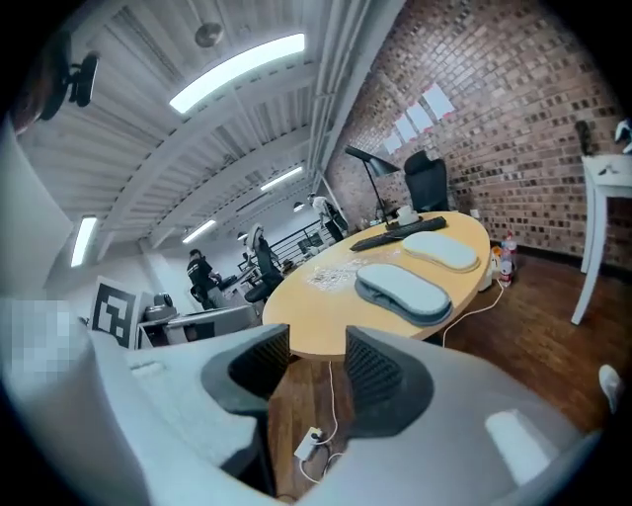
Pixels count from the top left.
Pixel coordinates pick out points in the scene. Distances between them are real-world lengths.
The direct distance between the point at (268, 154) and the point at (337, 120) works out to 1.6 m.
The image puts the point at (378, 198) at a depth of 0.8 m.
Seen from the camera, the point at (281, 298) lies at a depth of 0.6 m.
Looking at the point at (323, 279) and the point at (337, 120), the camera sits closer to the point at (323, 279).
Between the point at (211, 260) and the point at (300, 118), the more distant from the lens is the point at (211, 260).
